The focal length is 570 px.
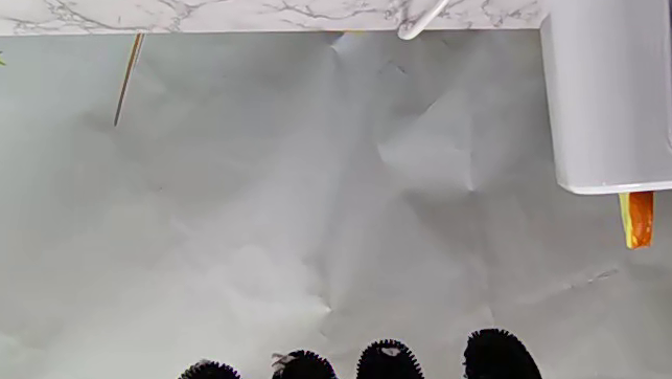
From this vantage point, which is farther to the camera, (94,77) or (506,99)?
(506,99)

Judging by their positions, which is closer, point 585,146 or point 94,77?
point 585,146

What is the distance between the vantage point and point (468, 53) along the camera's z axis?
0.958 metres

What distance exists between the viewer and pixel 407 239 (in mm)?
928

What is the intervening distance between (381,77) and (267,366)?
0.490 metres

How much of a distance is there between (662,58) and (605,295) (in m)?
0.803

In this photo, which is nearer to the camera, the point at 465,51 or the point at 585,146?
the point at 585,146

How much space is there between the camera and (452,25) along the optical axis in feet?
1.960

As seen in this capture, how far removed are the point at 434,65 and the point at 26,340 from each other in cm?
69.1

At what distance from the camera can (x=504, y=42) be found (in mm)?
961

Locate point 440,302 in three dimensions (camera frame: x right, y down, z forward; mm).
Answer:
(170, 181, 898)

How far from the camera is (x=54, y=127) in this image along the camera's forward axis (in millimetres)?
736

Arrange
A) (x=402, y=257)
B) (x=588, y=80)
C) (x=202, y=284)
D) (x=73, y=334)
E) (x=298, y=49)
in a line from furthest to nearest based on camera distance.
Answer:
1. (x=402, y=257)
2. (x=298, y=49)
3. (x=202, y=284)
4. (x=73, y=334)
5. (x=588, y=80)

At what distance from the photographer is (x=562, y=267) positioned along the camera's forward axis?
90.4 centimetres

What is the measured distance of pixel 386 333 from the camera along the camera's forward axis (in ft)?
2.917

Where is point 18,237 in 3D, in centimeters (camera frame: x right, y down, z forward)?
(-35.7, 5.7, 71.6)

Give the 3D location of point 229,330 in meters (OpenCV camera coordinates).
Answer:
(-0.145, 0.198, 0.819)

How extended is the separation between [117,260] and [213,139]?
7.64 inches

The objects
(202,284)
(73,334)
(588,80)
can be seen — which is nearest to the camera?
(588,80)

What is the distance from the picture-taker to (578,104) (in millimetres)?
221

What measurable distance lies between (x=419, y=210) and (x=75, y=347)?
0.520 metres

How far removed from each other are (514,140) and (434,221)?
0.653 ft

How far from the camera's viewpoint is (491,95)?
0.955 metres
